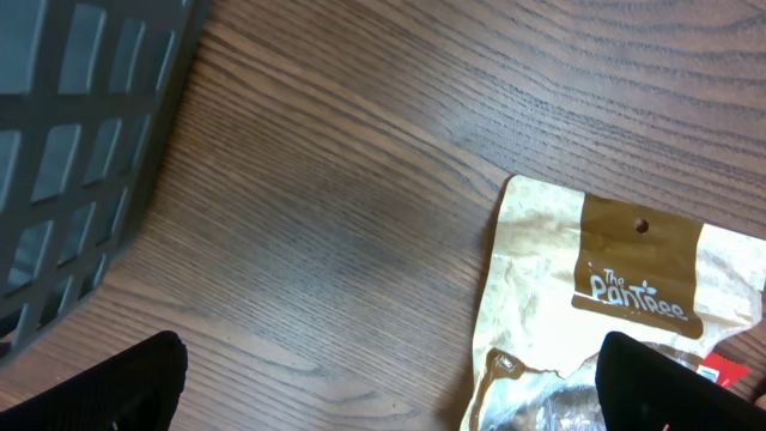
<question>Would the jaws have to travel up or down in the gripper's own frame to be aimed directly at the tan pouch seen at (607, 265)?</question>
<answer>down</answer>
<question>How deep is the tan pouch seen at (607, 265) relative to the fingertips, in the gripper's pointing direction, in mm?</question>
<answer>103 mm</answer>
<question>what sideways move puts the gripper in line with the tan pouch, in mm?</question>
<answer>119 mm to the right</answer>
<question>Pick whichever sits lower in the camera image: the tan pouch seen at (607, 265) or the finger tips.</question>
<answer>the finger tips</answer>
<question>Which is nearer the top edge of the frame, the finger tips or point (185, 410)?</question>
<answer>the finger tips</answer>
